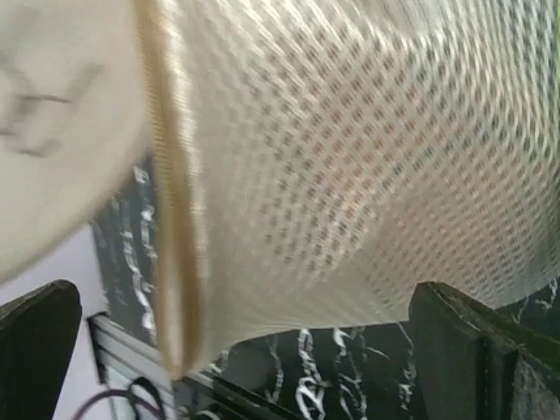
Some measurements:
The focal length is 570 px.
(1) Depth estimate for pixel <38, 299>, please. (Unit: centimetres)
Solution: Roughly 12.3 cm
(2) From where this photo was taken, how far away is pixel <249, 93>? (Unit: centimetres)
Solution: Roughly 13.2 cm
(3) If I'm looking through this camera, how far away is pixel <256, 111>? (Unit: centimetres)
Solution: Roughly 13.3 cm
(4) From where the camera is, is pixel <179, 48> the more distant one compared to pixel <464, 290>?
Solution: No
